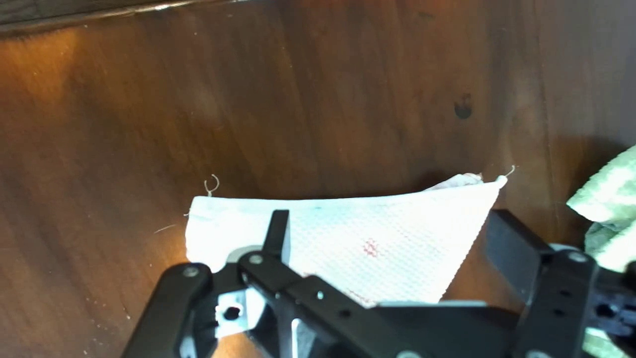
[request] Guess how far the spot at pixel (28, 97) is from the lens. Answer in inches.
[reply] 7.8 inches
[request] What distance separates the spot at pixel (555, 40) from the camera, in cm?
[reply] 34.3 centimeters
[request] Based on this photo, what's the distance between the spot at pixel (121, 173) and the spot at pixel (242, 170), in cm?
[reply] 7.3 centimeters
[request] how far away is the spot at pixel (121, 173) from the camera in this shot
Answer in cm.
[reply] 22.0 centimeters
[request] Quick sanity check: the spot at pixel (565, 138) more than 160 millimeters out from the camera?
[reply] yes
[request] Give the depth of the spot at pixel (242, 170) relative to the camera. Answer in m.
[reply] 0.248 meters
